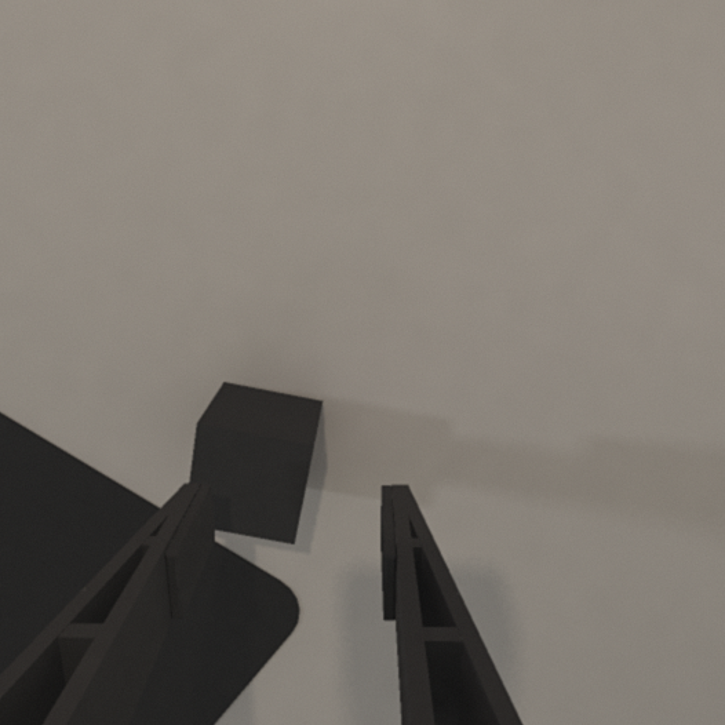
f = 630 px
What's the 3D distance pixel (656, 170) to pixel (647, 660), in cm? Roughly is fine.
Approximately 16 cm.
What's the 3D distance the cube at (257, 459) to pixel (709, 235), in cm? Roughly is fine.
Approximately 13 cm.
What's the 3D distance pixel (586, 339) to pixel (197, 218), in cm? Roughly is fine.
Approximately 11 cm.
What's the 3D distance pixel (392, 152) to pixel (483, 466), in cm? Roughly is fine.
Approximately 10 cm.
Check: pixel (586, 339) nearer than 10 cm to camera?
Nope.
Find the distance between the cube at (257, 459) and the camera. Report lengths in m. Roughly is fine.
Depth: 0.16 m.
